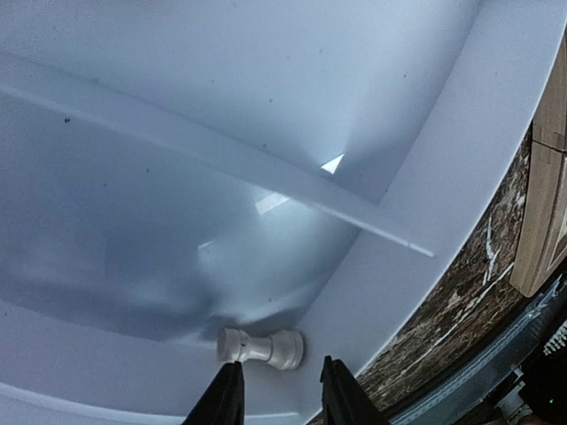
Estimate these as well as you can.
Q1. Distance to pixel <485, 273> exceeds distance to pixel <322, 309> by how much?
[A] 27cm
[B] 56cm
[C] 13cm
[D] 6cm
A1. [D] 6cm

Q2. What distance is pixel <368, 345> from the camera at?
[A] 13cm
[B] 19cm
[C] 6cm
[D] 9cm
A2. [D] 9cm

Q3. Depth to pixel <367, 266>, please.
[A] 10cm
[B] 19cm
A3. [A] 10cm

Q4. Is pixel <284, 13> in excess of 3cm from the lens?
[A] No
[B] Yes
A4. [B] Yes

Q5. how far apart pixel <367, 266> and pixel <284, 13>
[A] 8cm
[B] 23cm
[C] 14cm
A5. [A] 8cm

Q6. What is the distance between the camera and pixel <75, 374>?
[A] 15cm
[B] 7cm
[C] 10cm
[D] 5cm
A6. [B] 7cm

